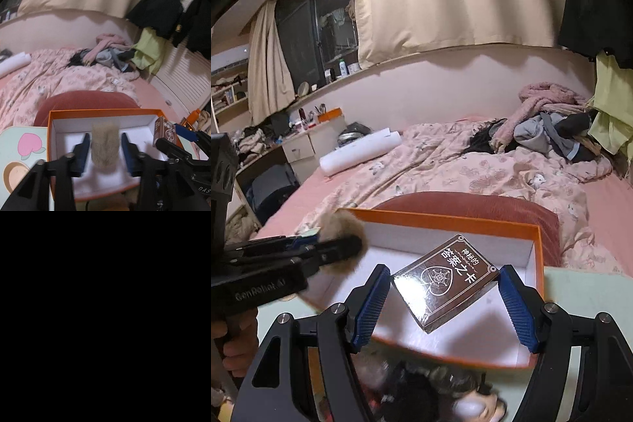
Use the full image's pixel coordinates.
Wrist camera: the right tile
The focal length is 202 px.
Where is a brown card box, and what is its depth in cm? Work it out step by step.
Position in the image: (447, 282)
Edge pixels: (407, 306), (483, 255)
Apparent size = √((483 − 407)² + (306 − 255)²) = 92 px
True size ≈ 5.8 cm
Depth = focal length × true size ÷ apparent size = 202 × 5.8 ÷ 92 = 12.7 cm
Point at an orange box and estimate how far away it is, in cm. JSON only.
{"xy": [538, 260], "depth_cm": 16.1}
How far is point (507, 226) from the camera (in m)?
0.190
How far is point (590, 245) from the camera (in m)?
0.387
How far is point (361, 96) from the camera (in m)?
1.162
